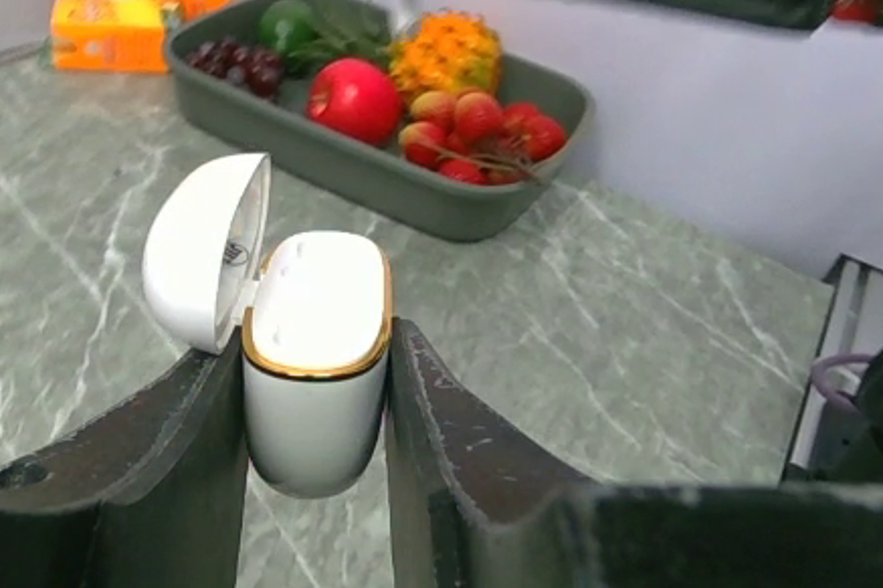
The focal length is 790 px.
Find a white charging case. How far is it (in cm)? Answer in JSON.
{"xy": [314, 308], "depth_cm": 12.4}
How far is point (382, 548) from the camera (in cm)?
40.1
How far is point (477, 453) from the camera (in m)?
0.085
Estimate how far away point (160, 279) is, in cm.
11.4
